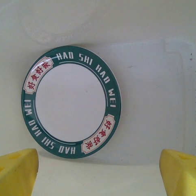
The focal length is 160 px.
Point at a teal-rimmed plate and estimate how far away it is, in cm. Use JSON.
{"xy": [69, 100], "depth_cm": 26.2}
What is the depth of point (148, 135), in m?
0.239
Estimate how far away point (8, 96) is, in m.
0.335
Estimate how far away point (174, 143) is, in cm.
22.8
